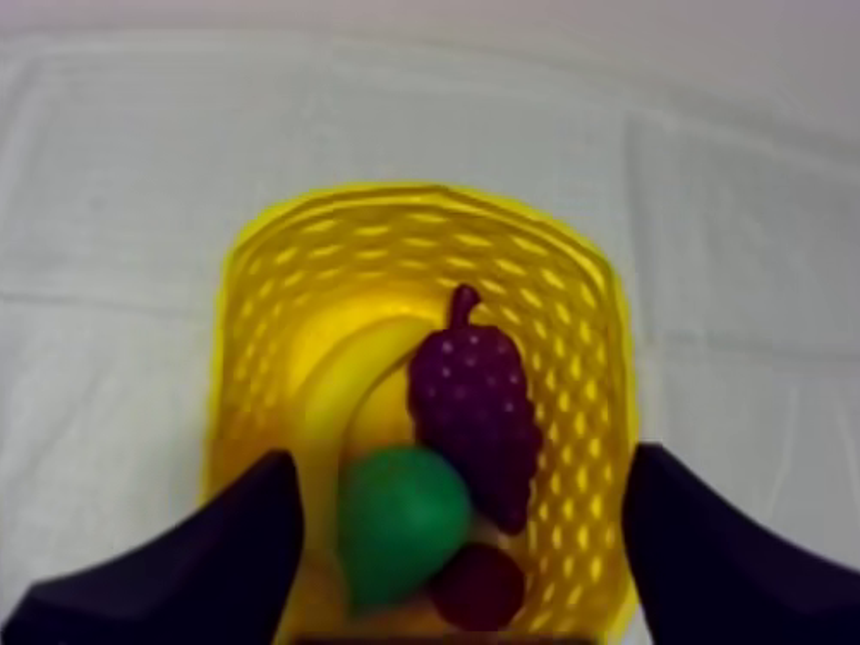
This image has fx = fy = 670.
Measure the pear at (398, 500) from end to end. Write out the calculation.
True span ~ 6.5 cm
Opposite edges: (385, 448), (419, 585)
Span in pixels = sqrt((419 - 385)**2 + (585 - 448)**2) = 141 px
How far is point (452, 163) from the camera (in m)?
0.423
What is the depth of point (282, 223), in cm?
27.3
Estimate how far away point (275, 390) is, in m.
0.321
